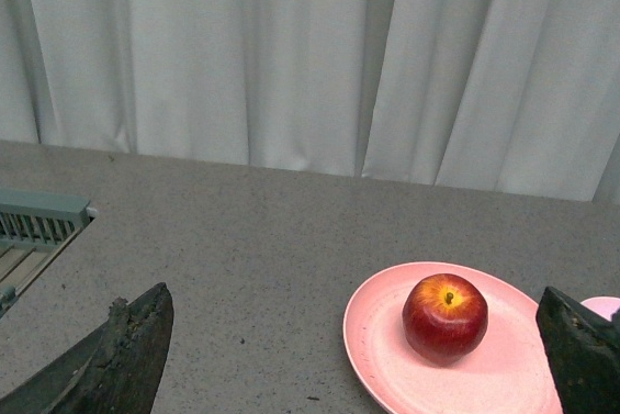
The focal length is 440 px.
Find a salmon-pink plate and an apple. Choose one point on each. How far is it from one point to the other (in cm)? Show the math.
Salmon-pink plate: at (493, 404), depth ~ 39.7 cm
Apple: at (444, 312), depth ~ 39.8 cm
Difference across the image ~ 9.5 cm
Depth difference = 39.8 - 39.7 = 0.1 cm
Total distance = sqrt(difference across the image**2 + depth difference**2) = sqrt(9.5**2 + 0.1**2) = 9.5 cm
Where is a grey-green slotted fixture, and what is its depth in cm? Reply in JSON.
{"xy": [15, 230], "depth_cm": 66.8}
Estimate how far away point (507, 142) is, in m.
0.692
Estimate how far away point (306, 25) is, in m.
0.647
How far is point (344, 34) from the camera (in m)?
0.642
